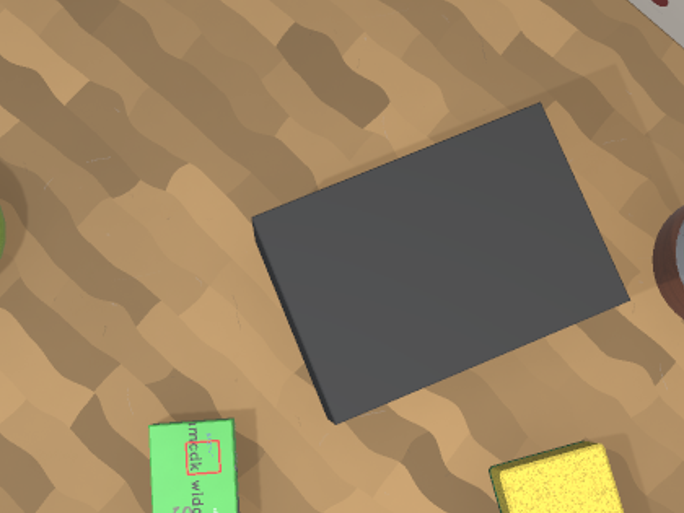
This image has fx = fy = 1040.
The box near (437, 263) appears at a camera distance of 0.558 m.
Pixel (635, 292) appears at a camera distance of 0.665 m.
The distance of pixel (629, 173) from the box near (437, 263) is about 0.187 m.
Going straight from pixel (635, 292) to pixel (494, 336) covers 0.154 m.
